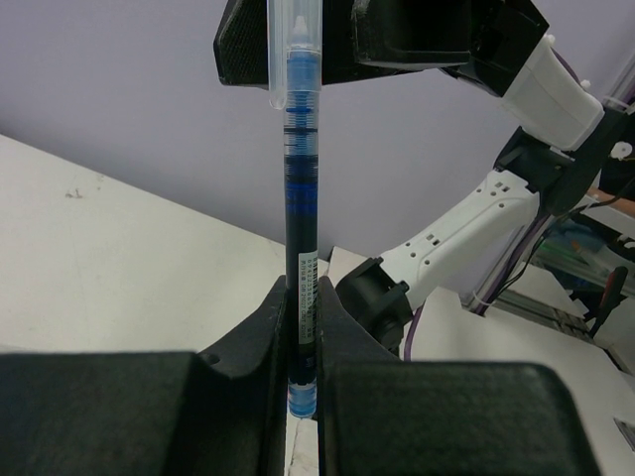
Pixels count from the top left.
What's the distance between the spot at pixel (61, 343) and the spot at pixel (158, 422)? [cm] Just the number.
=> 45.6
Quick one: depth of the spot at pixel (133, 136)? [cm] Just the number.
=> 72.0
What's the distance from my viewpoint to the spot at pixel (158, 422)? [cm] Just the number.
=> 3.7
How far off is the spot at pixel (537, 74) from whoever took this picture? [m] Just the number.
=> 0.315
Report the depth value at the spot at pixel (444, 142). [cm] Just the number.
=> 66.5
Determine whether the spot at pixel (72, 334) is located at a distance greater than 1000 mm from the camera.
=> Nope
